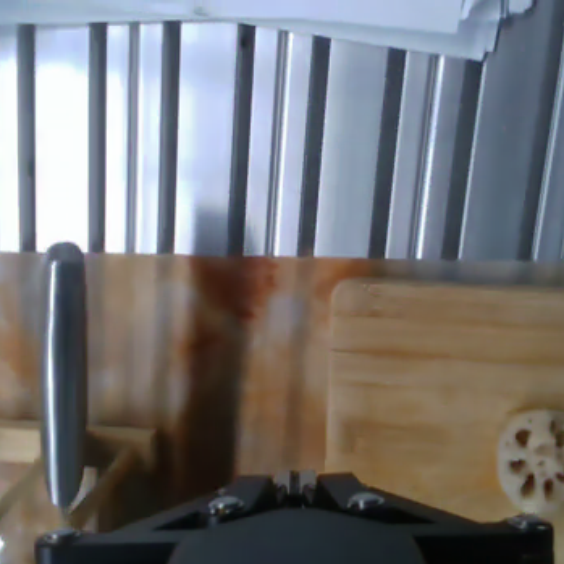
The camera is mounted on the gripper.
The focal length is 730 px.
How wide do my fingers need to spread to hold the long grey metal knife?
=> 1.9 centimeters
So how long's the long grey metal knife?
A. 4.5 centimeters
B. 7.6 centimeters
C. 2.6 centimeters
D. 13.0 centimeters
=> D
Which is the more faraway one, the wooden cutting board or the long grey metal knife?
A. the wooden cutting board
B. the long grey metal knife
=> A
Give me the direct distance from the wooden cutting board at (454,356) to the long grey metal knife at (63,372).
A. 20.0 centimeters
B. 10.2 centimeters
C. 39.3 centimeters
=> A
